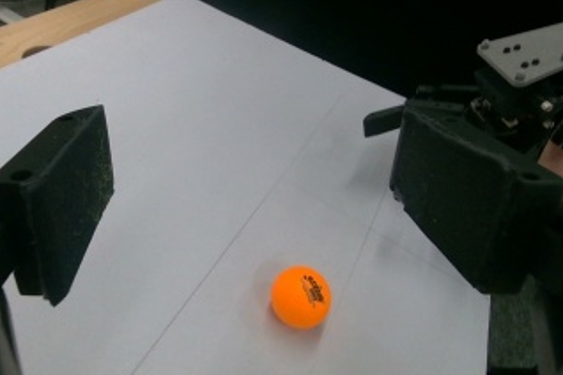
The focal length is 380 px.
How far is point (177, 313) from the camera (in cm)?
25.5
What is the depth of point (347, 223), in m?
0.343
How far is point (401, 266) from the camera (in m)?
0.321
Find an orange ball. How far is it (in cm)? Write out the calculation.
Location: (300, 294)
Endpoints: (273, 283), (329, 311)
Apparent size = sqrt((329 - 273)^2 + (311 - 283)^2) = 63 px
True size: about 3.9 cm
Distance from the camera = focal length * true size / apparent size = 380 * 3.9 / 63 = 23.5 cm
